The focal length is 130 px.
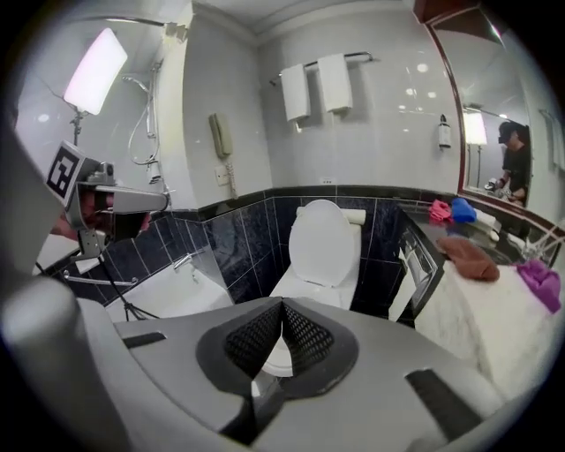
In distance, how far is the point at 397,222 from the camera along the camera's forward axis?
0.60 metres

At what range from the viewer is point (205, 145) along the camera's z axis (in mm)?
492

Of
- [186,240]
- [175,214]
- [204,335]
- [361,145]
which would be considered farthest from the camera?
[186,240]

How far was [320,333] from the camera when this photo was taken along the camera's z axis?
0.211 ft

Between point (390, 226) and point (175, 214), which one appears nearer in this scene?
point (390, 226)

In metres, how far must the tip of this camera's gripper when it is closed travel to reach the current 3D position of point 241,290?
0.82

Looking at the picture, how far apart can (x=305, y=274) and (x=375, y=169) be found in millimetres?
701

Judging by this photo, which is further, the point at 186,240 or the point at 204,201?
the point at 186,240

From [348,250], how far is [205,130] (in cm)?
87.5

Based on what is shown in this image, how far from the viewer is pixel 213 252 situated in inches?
23.88

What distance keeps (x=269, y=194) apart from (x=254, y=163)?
0.799ft

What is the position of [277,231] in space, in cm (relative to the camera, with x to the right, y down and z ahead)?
(-5.4, 2.2, 109.7)

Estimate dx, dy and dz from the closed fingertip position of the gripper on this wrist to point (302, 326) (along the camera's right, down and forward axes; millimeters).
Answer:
(19, 13, -27)

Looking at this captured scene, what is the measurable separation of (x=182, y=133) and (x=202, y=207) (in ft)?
1.08

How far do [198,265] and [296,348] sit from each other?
3.304ft

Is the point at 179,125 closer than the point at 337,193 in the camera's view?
Yes

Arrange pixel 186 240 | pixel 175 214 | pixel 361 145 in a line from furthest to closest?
1. pixel 186 240
2. pixel 175 214
3. pixel 361 145

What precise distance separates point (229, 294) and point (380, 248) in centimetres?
97.1

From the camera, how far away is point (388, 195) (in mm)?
601

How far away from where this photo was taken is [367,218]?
70.9 centimetres

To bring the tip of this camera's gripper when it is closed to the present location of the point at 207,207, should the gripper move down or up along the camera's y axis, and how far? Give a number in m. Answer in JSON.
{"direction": "up", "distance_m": 0.154}

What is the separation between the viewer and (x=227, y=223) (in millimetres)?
668

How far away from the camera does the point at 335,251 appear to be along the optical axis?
63.3 cm

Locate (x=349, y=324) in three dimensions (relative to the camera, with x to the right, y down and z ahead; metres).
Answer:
(0.036, 0.054, 0.061)

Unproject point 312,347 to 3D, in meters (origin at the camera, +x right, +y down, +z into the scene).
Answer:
(0.018, 0.078, 0.070)

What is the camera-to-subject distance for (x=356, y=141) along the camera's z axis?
58.1 centimetres

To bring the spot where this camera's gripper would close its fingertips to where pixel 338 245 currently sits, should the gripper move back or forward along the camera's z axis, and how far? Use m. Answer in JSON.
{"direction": "forward", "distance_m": 0.515}
